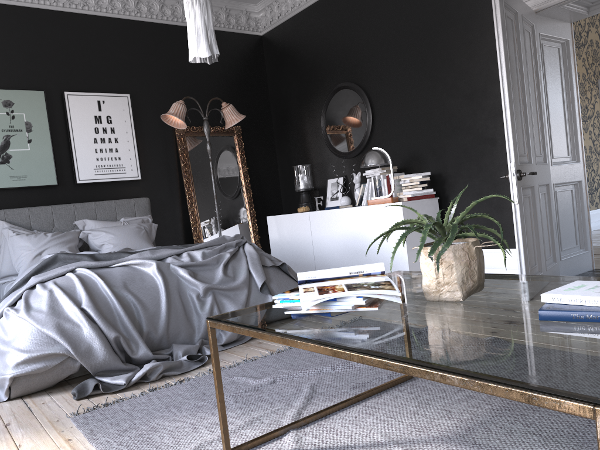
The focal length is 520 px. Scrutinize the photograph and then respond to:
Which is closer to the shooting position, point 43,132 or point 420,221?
point 420,221

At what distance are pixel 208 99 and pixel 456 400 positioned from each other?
5.76 metres

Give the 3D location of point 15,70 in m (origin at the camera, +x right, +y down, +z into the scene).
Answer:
(-3.11, -1.81, 5.69)

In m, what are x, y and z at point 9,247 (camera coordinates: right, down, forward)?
(-2.91, 0.12, 5.19)

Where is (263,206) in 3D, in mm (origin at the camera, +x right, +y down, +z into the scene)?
(-525, -420, 7568)

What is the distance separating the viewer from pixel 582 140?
4933 mm

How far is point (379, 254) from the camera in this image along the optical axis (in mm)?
5355

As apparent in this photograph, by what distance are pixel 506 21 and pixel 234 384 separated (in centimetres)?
315

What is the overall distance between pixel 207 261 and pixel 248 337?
0.67m

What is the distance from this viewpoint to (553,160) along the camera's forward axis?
469 centimetres

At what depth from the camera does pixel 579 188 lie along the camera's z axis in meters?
4.91

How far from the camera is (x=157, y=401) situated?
2.78m

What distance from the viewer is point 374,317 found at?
1.65m

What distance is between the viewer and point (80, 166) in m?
6.01

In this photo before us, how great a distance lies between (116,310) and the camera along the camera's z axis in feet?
11.3

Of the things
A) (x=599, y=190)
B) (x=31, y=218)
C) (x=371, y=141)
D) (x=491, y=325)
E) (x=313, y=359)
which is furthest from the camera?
(x=599, y=190)

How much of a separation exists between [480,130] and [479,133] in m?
0.02

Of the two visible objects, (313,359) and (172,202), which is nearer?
(313,359)

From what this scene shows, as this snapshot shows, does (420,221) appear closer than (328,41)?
Yes

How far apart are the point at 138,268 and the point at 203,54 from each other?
1.70m

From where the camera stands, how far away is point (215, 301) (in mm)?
3853

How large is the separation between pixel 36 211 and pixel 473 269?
17.1 ft

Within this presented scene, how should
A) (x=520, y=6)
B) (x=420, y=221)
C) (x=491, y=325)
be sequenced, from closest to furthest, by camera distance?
1. (x=491, y=325)
2. (x=420, y=221)
3. (x=520, y=6)
